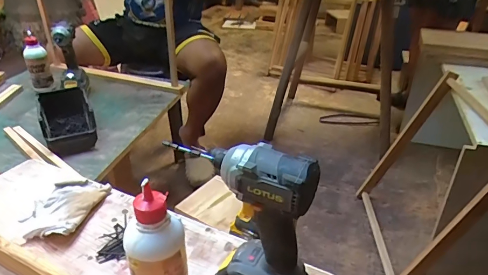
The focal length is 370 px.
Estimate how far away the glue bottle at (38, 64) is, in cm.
129.4
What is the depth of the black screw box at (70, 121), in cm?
103.7
